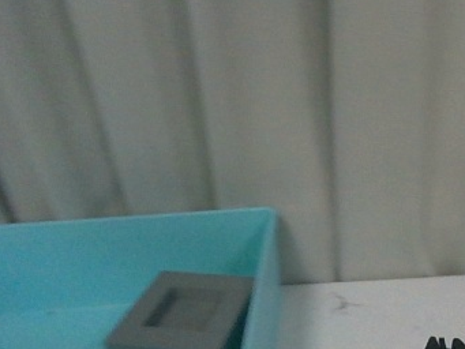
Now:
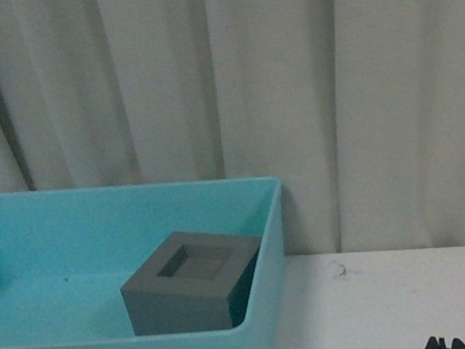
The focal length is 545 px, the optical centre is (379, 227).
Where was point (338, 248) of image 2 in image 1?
[337, 277]
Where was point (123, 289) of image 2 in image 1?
[107, 341]
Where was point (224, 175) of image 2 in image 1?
[215, 204]
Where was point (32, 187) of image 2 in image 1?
[11, 216]
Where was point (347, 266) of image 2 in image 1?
[346, 298]
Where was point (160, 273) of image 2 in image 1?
[147, 322]
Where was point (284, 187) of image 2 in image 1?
[279, 216]
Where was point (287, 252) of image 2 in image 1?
[282, 285]
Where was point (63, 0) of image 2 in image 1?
[37, 24]
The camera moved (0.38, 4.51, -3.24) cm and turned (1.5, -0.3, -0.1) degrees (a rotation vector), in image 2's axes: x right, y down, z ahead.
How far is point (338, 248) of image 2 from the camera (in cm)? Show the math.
Match in image 1: (337, 277)
Lens distortion: small
Corrected for the turn = (337, 277) rotated by (-1.5, 0.3, 0.1) degrees = (340, 291)
Shift in y = 291 - 248 = 43 px
Pixels from centre = 291 - 227 = 64 px
Depth = (focal length × move down - pixels from centre × move ahead) / shift = (545 × 4.51 - 64 × (-3.24)) / 43 = (2457.95 - (-207.36)) / 43 = 2665.31 / 43 = 62.0 cm
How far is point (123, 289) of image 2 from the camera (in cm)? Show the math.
Match in image 1: (107, 341)
Lens distortion: small
Corrected for the turn = (107, 341) rotated by (-1.5, 0.3, 0.1) degrees = (109, 355)
Shift in y = 355 - 289 = 66 px
Pixels from centre = 355 - 227 = 128 px
Depth = (focal length × move down - pixels from centre × move ahead) / shift = (545 × 4.51 - 128 × (-3.24)) / 66 = (2457.95 - (-414.72)) / 66 = 2872.67 / 66 = 43.5 cm
